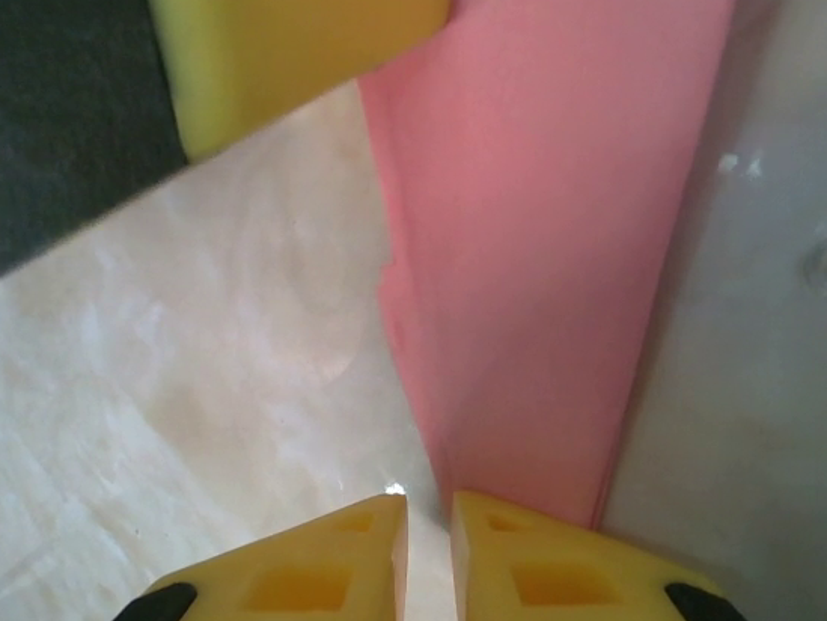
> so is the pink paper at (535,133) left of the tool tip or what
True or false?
False.
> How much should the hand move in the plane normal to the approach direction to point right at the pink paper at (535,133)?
Right: 0.012 m, up: 0.059 m.
